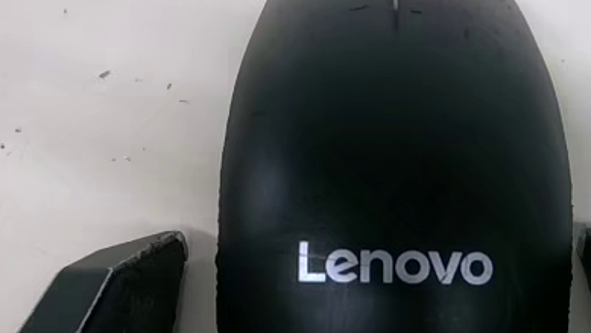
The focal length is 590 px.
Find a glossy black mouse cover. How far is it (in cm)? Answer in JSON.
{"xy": [394, 244], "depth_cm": 7.9}
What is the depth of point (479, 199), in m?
0.082
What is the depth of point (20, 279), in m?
0.103
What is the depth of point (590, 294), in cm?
9.6
